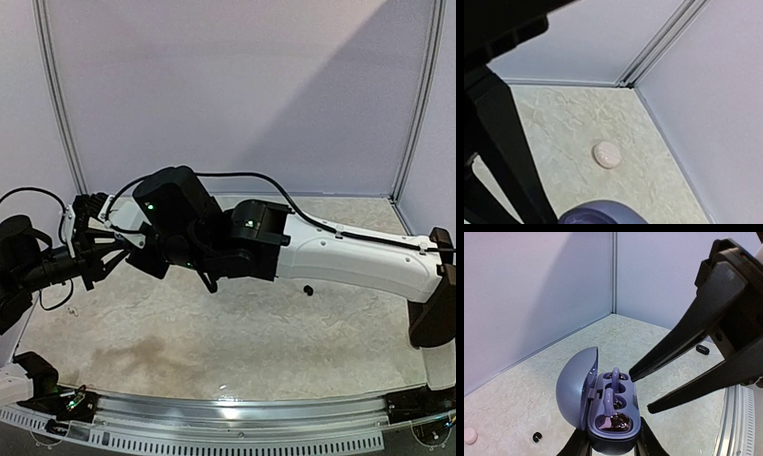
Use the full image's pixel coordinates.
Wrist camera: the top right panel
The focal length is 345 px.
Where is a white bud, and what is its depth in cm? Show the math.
Location: (604, 154)
Edge pixels: (595, 143), (617, 165)
Apparent size = √((617 - 595)² + (165 - 143)²) = 31 px
Actual size ≈ 5.3 cm
Depth = focal length · actual size / apparent size = 345 · 5.3 / 31 = 59.0 cm
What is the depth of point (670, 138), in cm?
74.8
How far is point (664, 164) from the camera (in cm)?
66.6
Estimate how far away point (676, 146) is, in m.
0.74
